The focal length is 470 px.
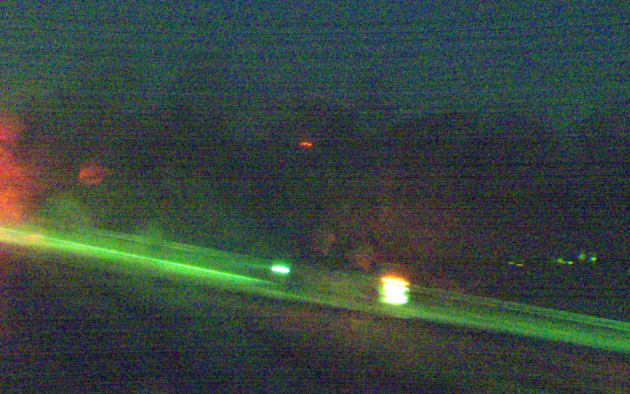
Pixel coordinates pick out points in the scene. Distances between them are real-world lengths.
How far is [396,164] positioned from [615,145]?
10.2 metres

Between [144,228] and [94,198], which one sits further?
[94,198]

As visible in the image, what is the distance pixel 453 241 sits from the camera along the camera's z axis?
24.8 metres

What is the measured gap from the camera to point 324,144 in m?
30.7

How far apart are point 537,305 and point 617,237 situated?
22.8ft

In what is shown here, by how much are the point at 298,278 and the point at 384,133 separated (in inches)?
539

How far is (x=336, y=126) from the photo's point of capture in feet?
86.0

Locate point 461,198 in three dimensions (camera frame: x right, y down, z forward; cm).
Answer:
(802, 12, 2709)

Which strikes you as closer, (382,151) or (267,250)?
(382,151)

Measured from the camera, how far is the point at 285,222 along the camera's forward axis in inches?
1162

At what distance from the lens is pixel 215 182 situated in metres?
32.1

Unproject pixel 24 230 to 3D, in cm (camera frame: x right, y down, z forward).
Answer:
(-1743, 190, 2694)

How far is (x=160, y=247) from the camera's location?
24242mm

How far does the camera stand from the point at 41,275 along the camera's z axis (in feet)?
25.2

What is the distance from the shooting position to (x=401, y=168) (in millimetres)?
26067

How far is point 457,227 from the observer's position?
26.8 metres

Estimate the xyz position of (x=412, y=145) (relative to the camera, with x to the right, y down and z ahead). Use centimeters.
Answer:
(555, -282, 2820)

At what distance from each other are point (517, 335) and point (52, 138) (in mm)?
40649

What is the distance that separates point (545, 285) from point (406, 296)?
1207cm

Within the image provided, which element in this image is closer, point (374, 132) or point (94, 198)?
point (374, 132)

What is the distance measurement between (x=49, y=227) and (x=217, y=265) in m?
17.0

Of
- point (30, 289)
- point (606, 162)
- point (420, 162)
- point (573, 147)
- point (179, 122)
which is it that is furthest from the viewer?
point (179, 122)

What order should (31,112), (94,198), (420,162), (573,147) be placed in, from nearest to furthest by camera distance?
(573,147)
(420,162)
(94,198)
(31,112)
